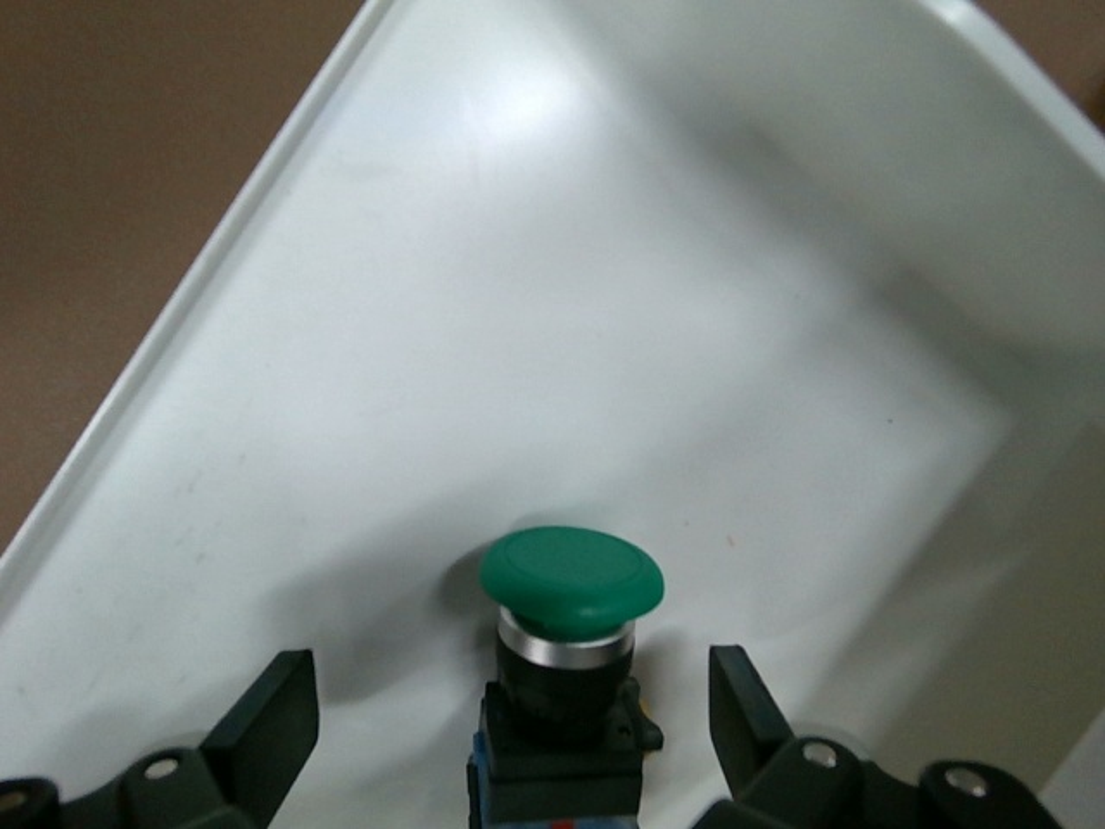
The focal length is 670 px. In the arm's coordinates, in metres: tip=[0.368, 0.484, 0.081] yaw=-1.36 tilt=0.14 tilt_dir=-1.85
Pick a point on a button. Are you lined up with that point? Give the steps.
Button: at (572, 596)
Spot straight below the gripper: (512, 660)
Offset right in the image ≈ 0.012 m
Offset up in the image ≈ 0.026 m
Image right, in the arm's axes = (cos(yaw), sin(yaw)) = (cos(-1.36), sin(-1.36)) = (0.209, -0.978)
Image up, in the arm's axes = (-sin(yaw), cos(yaw)) = (0.978, 0.209)
Move = offset right × image right + offset up × image up = 0.012 × (0.209, -0.978) + 0.026 × (0.978, 0.209) = (0.028, -0.006) m
Goal = tip + move = (0.368, 0.484) + (0.028, -0.006) = (0.396, 0.478) m
Length of the move = √(0.028² + (-0.006)²) = 0.029 m
Lined up (within 0.02 m)? 0.029 ≥ 0.02, so no
